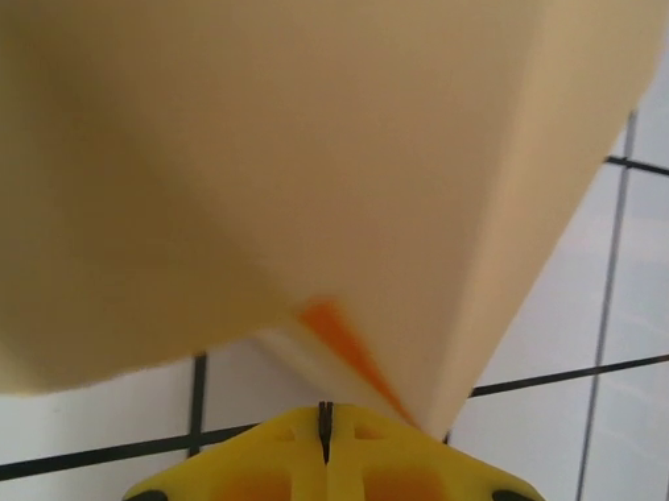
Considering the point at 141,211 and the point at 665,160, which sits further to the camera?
the point at 665,160

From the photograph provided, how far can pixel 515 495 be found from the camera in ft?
0.203

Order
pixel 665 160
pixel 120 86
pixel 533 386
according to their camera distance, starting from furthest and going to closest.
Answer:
pixel 665 160, pixel 533 386, pixel 120 86

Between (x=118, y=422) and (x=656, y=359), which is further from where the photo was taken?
(x=656, y=359)

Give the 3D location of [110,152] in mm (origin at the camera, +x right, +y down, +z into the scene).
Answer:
(-51, -22, 116)

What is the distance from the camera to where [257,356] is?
0.149 m

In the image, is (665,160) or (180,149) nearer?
(180,149)

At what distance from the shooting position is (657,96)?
256 mm

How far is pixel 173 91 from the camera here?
120 mm

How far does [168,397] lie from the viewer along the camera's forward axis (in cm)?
13.5

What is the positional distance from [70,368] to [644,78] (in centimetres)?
26.6

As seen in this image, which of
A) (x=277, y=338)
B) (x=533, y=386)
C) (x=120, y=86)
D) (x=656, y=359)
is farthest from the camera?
(x=656, y=359)

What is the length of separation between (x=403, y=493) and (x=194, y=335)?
0.080 metres

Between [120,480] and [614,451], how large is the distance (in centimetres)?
25.1

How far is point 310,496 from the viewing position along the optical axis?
6.2 cm

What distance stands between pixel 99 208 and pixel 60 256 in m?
0.014

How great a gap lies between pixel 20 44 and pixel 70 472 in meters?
0.099

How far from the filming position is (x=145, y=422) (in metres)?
0.133

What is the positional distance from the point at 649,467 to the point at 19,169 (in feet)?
1.126

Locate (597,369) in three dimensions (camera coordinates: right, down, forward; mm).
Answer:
(127, 58, 256)

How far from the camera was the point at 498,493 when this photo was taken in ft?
0.204

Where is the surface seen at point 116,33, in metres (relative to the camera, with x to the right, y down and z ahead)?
(-0.048, -0.048, 0.112)

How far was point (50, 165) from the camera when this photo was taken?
0.112 m
